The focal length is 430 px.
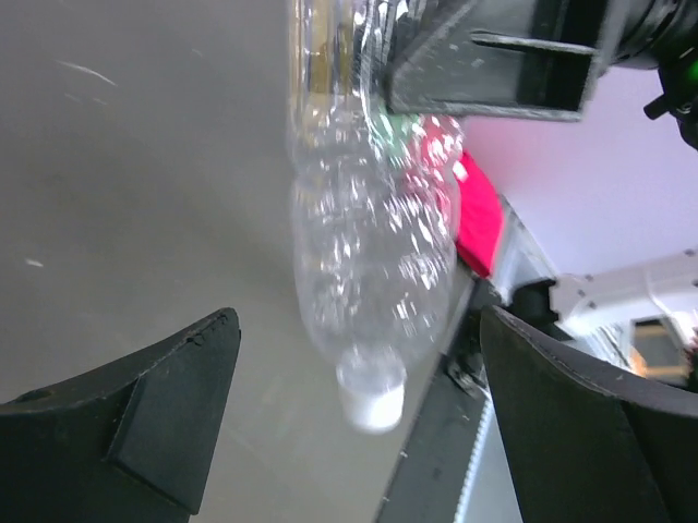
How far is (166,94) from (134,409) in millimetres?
413

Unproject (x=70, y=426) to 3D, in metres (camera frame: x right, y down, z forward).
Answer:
(-0.044, 0.025, 0.065)

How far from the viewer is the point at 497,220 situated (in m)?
0.731

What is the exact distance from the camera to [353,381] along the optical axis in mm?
182

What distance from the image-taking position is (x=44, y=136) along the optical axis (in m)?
0.337

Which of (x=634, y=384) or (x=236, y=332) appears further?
(x=236, y=332)

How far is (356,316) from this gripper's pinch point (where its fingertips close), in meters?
0.027

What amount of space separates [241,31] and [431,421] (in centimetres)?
53.4

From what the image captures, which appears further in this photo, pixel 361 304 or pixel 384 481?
pixel 384 481

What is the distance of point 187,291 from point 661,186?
0.726 metres

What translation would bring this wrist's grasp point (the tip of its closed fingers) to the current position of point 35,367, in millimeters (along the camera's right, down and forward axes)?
(-225, 55, 147)

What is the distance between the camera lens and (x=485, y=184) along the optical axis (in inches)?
28.82

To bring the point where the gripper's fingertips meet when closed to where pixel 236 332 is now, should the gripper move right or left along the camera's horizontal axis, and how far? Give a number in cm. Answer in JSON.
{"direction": "left", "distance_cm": 4.1}

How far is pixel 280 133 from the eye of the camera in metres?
0.502

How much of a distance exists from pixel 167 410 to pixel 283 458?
0.340m

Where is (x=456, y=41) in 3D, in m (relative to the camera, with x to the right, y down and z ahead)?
(0.030, -0.066, 0.126)

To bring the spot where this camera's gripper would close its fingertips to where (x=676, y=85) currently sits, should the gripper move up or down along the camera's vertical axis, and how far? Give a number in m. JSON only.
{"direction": "up", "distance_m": 0.112}

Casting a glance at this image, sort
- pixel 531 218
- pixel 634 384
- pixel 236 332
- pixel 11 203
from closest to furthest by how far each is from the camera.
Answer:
pixel 634 384 → pixel 236 332 → pixel 11 203 → pixel 531 218

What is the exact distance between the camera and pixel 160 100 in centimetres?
41.2

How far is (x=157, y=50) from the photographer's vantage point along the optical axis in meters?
0.424

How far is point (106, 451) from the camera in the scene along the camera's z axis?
7.3cm

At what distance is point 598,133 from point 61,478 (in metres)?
0.775

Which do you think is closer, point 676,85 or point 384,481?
point 676,85

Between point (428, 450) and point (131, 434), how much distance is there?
50.2 cm

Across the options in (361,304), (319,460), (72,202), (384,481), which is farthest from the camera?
(384,481)

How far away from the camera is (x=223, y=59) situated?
0.475 metres

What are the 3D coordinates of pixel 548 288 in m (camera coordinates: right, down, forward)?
(0.251, 0.034, 0.550)
